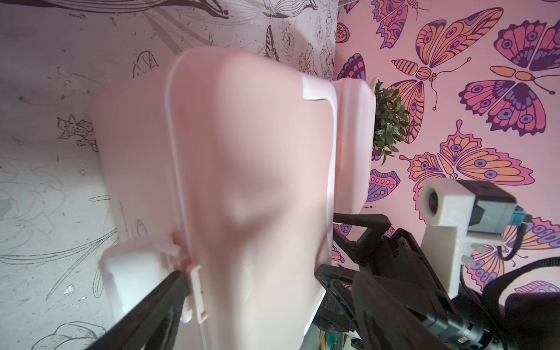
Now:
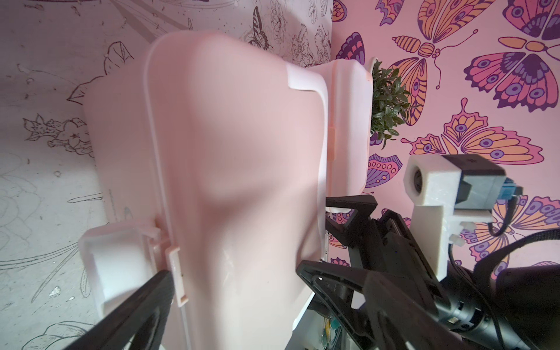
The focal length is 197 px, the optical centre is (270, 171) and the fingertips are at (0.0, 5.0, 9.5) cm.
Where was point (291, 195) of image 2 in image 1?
[305, 210]
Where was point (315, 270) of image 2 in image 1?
[333, 274]
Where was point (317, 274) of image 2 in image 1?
[335, 278]
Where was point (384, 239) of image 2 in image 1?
[395, 253]
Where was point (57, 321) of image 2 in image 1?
[68, 321]
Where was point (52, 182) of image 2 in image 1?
[77, 180]
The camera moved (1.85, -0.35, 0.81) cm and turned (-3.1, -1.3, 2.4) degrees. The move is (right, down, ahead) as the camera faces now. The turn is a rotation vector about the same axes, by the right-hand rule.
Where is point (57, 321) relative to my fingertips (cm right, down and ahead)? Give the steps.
In image 1: (68, 321)
Lens distortion: small
Corrected for the turn = (68, 321) rotated by (3.1, 1.3, -2.4) degrees = (90, 309)
Shift in x = 90 - 57 = 33 px
Pixels from centre = 90 - 270 = -180 px
Depth = (focal length × move right - pixels from centre × move ahead) / shift = (197 × 1.85 - (-180) × 0.81) / 33 = (364.45 - (-145.8)) / 33 = 510.25 / 33 = 15.5 cm
Right of the camera ≈ -16.9 cm
Down from the camera ≈ 11.2 cm
From the fingertips = (right, down, depth) - fingertips = (-16.9, 11.2, 15.5) - (0.0, 5.0, 9.5) = (-16.9, 6.2, 6.0) cm
Between the fingers? no
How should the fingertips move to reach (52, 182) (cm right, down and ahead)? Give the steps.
In image 1: (77, 180)
Lens distortion: small
Corrected for the turn = (77, 180) rotated by (3.1, 1.3, -2.4) degrees = (86, 177)
Shift in x = 86 - 52 = 34 px
Pixels from centre = 86 - 270 = -184 px
Depth = (focal length × move right - pixels from centre × move ahead) / shift = (197 × 1.85 - (-184) × 0.81) / 34 = (364.45 - (-149.04)) / 34 = 513.49 / 34 = 15.1 cm
Right of the camera = (x - centre x) × depth / focal length = (52 - 270) × 15.1 / 197 = -16.7 cm
Down from the camera = (y - centre y) × depth / focal length = (182 - 171) × 15.1 / 197 = 0.8 cm
From the fingertips = (right, down, depth) - fingertips = (-16.7, 0.8, 15.1) - (0.0, 5.0, 9.5) = (-16.7, -4.2, 5.6) cm
Between the fingers? no
